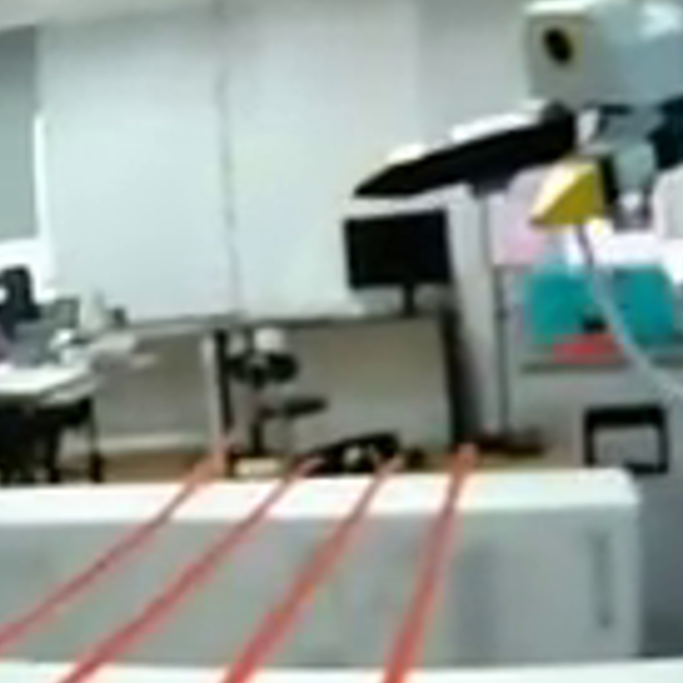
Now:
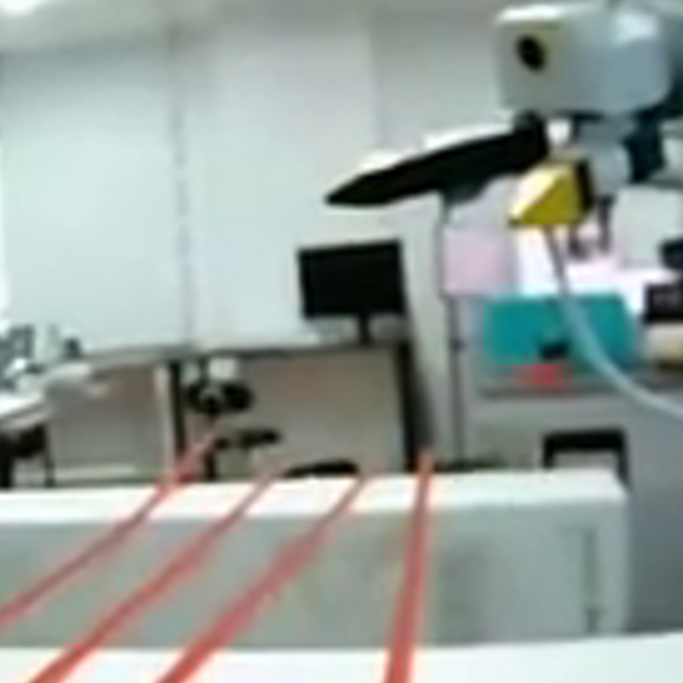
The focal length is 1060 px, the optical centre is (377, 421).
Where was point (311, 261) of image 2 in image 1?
[356, 231]
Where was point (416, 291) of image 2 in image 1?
[462, 260]
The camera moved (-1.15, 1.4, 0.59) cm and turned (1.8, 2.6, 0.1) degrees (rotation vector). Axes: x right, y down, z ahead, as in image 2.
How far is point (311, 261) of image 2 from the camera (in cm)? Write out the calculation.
Match in image 1: (356, 231)
Lens distortion: small
Corrected for the turn = (356, 231) rotated by (-1.8, -2.6, -0.1) degrees = (308, 265)
Shift in y = 265 - 261 = 4 px, too small to triangulate
Depth by eye ≈ 494.7 cm
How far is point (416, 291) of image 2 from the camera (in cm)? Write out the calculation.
Match in image 1: (462, 260)
Lens distortion: small
Corrected for the turn = (462, 260) rotated by (-1.8, -2.6, -0.1) degrees = (413, 294)
Shift in x = 413 - 416 = -3 px, too small to triangulate
Depth by eye ≈ 508.4 cm
